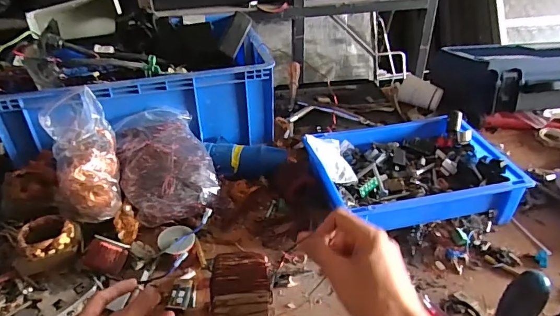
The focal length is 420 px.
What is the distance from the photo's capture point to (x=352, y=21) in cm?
141.4

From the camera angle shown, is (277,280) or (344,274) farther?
(277,280)

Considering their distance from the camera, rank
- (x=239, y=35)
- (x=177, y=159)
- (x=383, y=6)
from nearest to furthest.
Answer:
(x=177, y=159) → (x=239, y=35) → (x=383, y=6)

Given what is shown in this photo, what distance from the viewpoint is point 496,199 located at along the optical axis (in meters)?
0.649

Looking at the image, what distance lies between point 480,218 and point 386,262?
0.399 meters

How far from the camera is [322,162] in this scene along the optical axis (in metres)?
0.683

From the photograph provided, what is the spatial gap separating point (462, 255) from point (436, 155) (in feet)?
0.593

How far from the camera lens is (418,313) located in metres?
0.341

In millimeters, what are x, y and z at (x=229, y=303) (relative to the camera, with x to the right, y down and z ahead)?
(-52, 148, 425)

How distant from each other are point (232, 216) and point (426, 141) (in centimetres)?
37.2

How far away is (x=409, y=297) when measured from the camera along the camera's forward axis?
359mm

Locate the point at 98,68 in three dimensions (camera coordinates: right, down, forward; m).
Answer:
(-0.309, -0.152, 0.713)

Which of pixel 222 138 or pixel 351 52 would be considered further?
pixel 351 52

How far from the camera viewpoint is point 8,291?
57.0 cm

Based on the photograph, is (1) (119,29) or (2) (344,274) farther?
(1) (119,29)

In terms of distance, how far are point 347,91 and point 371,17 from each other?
443 millimetres

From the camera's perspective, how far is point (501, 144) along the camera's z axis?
83.6cm

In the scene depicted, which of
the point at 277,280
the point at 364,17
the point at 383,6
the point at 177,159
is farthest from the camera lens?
the point at 364,17

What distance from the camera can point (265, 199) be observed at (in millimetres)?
717

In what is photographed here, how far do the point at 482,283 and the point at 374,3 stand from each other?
77.7 cm

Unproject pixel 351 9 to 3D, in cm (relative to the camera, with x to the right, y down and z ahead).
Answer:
(18.5, -38.6, 108.3)

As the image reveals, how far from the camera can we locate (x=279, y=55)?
1.364 meters

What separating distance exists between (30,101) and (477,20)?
1.745 meters
